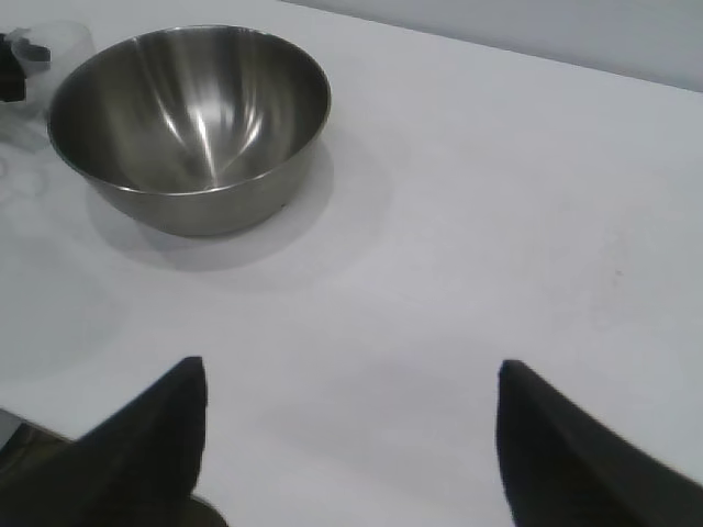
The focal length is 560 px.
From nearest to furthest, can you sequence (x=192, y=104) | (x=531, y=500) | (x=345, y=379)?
(x=531, y=500), (x=345, y=379), (x=192, y=104)

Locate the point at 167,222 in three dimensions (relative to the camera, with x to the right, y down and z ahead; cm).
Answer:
(-9.6, -1.5, 28.9)

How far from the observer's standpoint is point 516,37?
479 millimetres

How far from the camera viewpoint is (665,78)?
460mm

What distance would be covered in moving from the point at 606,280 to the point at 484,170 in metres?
0.105

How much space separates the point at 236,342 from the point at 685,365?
0.751ft

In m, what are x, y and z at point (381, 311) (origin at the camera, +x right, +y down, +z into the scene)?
(0.014, 0.032, 0.300)

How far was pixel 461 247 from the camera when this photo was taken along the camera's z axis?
13.07 inches

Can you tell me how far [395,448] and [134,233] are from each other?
190mm

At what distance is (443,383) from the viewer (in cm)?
27.6

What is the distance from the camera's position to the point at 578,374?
283 mm

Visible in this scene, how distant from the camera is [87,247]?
317 millimetres

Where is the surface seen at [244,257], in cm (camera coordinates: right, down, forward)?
(-6.3, 0.4, 31.9)

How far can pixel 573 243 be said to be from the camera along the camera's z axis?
0.339 metres

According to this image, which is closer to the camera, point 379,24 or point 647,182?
point 647,182

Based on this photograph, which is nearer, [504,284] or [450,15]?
[504,284]

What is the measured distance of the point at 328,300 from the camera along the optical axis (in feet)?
0.994

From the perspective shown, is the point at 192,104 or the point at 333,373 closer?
the point at 333,373

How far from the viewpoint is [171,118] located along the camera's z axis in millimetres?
365

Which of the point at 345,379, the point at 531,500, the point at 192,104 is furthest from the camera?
the point at 192,104

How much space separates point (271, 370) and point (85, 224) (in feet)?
0.481

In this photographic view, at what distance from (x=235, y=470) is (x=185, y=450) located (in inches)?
5.92

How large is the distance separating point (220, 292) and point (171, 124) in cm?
13.0
